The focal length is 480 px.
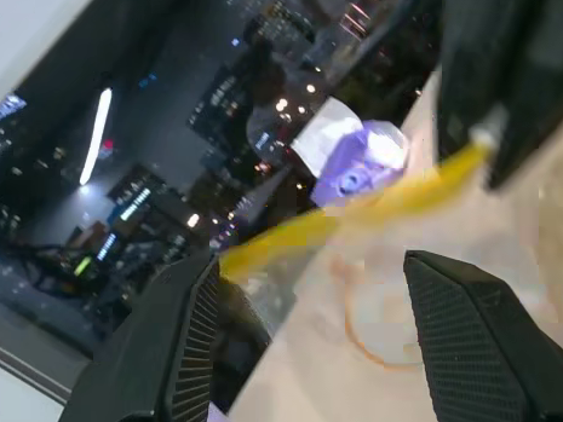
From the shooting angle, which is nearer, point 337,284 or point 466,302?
point 466,302

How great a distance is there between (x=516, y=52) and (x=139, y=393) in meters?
0.09

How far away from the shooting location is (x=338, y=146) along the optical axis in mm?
519

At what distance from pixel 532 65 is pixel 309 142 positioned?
17.61 inches

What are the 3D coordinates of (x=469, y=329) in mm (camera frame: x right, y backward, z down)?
(29, -75, 19)

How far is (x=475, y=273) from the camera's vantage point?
8.5cm

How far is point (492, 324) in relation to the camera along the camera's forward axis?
0.227 ft

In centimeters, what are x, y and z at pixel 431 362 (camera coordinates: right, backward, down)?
(2.9, -9.4, 3.0)

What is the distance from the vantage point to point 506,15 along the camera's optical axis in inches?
3.66

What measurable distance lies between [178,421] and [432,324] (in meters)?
0.05

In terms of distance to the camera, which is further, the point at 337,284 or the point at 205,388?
the point at 337,284

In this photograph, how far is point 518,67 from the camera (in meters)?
0.10

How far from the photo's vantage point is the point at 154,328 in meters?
0.07

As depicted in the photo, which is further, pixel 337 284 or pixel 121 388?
pixel 337 284

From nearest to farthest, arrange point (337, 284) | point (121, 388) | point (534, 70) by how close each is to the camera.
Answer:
point (121, 388), point (534, 70), point (337, 284)

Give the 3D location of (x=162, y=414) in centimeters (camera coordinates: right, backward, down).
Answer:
(-1.5, -5.9, 2.6)

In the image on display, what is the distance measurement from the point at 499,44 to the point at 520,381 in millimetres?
65

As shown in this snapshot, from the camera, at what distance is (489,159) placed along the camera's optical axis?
0.358ft

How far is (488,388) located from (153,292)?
0.05m

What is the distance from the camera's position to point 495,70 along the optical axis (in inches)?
3.85

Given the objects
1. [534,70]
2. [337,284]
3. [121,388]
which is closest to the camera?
[121,388]

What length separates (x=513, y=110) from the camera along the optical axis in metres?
0.10

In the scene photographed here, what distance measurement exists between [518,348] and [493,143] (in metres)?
0.06
